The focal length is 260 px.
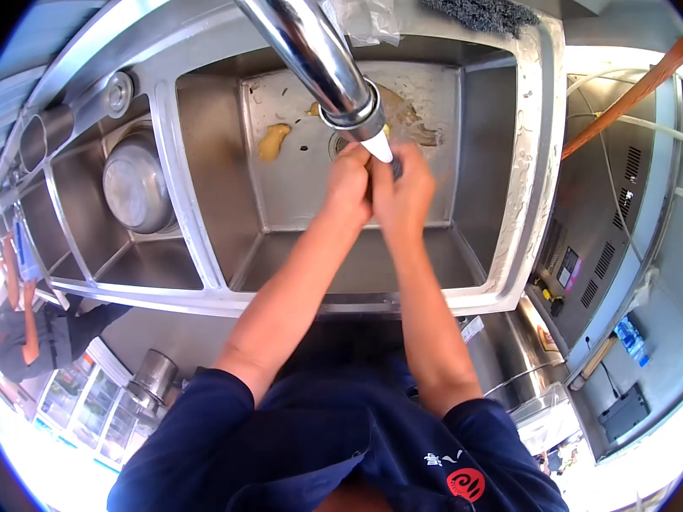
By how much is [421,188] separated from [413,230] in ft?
0.173

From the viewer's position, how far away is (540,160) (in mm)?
296

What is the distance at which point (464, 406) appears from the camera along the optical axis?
0.838 ft

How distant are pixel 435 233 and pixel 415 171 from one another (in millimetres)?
373

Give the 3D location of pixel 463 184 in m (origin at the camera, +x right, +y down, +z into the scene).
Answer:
(0.280, -0.164, 0.547)

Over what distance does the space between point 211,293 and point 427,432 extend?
484 mm

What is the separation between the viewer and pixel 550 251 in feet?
3.094

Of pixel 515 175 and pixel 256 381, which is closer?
pixel 256 381

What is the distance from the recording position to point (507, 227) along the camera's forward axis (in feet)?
1.216

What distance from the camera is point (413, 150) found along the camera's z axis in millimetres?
311

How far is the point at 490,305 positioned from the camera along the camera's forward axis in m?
0.444

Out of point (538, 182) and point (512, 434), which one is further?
point (538, 182)

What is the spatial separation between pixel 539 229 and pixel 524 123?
183 millimetres

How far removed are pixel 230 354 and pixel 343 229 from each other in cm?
21.3

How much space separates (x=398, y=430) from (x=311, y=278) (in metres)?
0.201

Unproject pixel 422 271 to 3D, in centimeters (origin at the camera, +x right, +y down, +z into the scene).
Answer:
(10.3, 2.0, 32.5)

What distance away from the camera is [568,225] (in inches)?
40.55

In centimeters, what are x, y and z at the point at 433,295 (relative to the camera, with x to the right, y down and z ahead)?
(11.9, 5.2, 32.7)

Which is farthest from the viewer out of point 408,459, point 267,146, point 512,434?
point 267,146

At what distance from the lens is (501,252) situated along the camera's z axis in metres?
0.395

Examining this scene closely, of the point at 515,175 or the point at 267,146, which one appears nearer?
the point at 515,175

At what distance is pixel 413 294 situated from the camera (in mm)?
330

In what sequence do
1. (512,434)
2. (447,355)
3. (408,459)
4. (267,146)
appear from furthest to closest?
(267,146) > (447,355) > (512,434) > (408,459)
